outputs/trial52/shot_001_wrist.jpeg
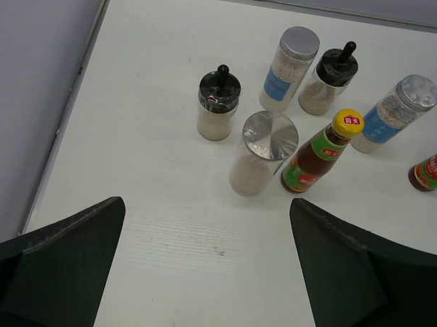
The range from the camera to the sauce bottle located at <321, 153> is 35.0 cm.
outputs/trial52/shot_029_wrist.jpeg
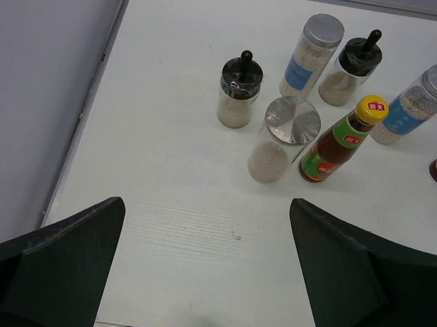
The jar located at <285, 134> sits 32.6 cm from the camera.
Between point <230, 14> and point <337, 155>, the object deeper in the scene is point <230, 14>.
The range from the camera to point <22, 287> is 7.0 cm.
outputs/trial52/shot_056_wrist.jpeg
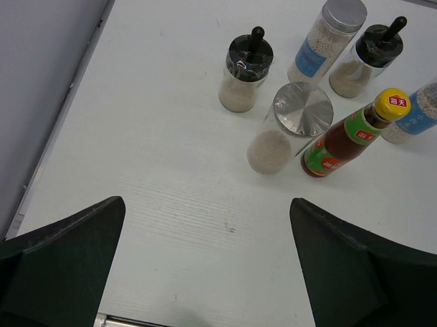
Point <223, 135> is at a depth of 44.7 cm.
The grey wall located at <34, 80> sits 41.8 cm from the camera.
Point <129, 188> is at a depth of 40.2 cm.
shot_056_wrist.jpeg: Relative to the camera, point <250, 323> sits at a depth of 36.1 cm.
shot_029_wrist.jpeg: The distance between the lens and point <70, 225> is 9.7 cm.
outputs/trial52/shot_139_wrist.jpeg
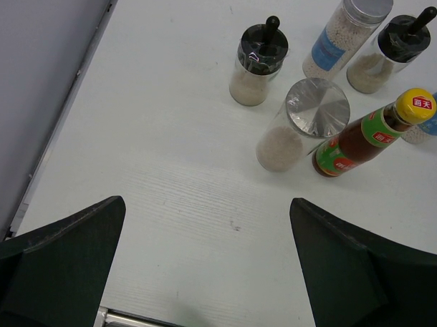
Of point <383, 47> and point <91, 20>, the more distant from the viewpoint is point <91, 20>.
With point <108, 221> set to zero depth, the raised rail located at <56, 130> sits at 31.1 cm.
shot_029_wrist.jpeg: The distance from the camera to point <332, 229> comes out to 9.8 cm.
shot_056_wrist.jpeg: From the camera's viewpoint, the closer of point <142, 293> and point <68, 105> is point <142, 293>.
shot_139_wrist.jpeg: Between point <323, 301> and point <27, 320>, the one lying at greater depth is point <323, 301>.
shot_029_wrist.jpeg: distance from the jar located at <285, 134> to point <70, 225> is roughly 26.9 cm
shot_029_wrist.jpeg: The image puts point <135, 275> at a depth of 39.3 cm.
